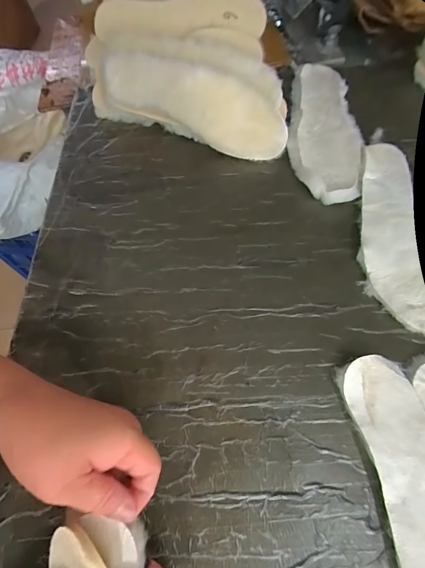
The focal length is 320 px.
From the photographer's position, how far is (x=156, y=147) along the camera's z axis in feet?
1.658

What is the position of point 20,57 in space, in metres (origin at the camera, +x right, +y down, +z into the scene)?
(-0.472, -0.555, 0.783)

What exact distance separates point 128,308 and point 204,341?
10.0 centimetres

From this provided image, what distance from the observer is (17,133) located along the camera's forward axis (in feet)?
2.993

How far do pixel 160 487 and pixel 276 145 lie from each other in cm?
44.6

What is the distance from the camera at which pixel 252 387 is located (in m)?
0.336

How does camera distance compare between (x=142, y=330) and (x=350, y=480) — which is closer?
(x=350, y=480)

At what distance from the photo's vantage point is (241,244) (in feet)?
1.370

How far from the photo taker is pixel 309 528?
11.05 inches

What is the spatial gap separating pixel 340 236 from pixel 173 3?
46.3 cm

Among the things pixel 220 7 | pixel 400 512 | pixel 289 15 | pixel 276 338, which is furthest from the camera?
pixel 289 15

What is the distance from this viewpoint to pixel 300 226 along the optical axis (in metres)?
0.423

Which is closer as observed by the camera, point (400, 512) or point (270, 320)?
point (400, 512)

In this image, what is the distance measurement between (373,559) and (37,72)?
1097 millimetres

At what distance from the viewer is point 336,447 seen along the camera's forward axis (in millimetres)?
308

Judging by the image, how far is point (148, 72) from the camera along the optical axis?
1.486 feet

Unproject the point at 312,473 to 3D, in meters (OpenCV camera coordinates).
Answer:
(0.094, 0.177, 0.299)

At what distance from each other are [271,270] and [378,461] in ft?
0.726

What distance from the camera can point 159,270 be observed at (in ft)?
1.320

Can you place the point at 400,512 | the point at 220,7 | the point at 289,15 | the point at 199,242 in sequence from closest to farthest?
the point at 400,512
the point at 199,242
the point at 220,7
the point at 289,15

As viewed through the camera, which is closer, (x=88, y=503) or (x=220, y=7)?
(x=88, y=503)

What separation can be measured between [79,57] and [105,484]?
863 millimetres

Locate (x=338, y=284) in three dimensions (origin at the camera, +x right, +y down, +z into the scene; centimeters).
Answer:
(15.1, 0.0, 38.2)
